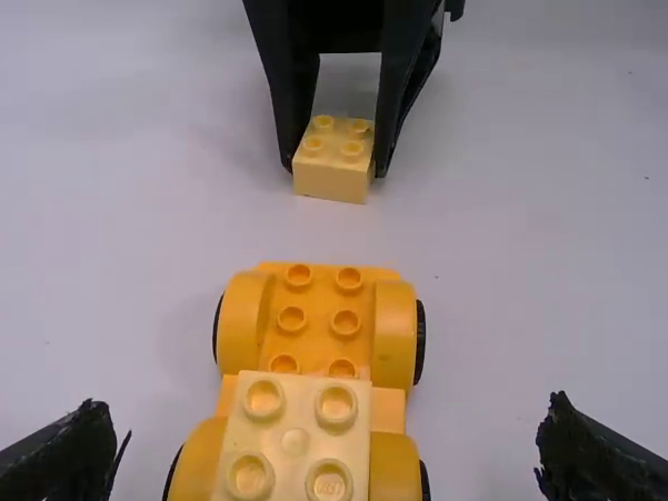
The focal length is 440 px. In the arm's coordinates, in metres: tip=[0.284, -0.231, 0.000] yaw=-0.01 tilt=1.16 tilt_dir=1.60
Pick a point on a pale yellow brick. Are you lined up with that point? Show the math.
Pale yellow brick: at (292, 472)
Where the gripper would land if lowered straight down: (324, 428)
Gap right in the image ≈ -0.007 m
Gap up in the image ≈ -0.009 m
Image right, in the arm's axes = (cos(yaw), sin(yaw)) = (cos(-0.01), sin(-0.01)) = (1.000, -0.010)
Image up, in the arm's axes = (-sin(yaw), cos(yaw)) = (0.010, 1.000)
Move = gap right × image right + gap up × image up = -0.007 × (1.000, -0.010) + (-0.009) × (0.010, 1.000) = (-0.007, -0.009) m
Target = tip + move = (0.284, -0.231) + (-0.007, -0.009) = (0.277, -0.240) m
Length of the move = √((-0.007)² + (-0.009)²) = 0.011 m
Lined up (within 0.02 m)? 0.011 < 0.02, so yes
